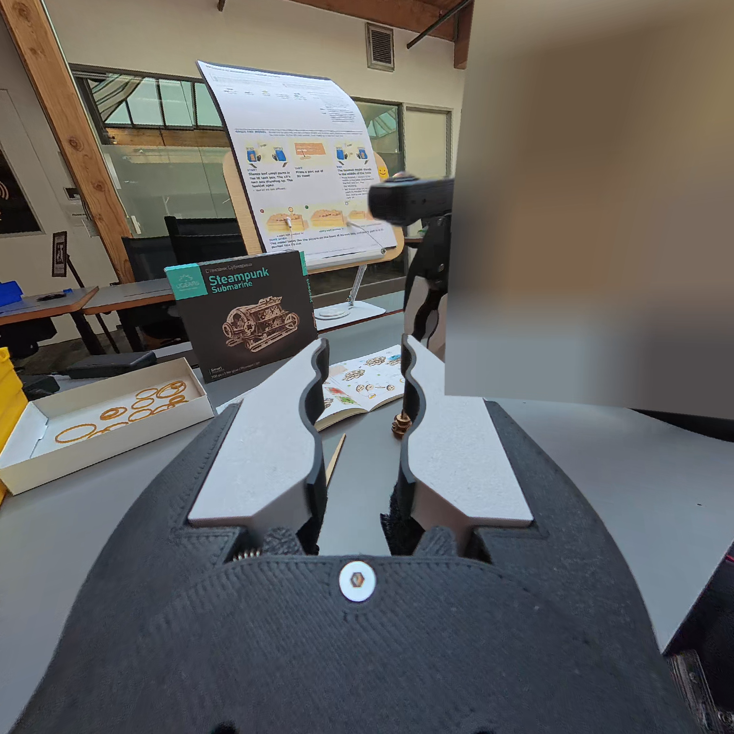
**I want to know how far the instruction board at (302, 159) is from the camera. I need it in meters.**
about 0.590m

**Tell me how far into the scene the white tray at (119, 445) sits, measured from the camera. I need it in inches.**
about 13.1in

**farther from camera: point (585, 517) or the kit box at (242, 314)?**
the kit box at (242, 314)

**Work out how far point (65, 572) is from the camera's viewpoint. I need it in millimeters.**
about 221mm

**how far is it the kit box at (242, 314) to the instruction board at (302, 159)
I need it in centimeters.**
about 34.5cm

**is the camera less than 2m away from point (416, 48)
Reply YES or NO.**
NO

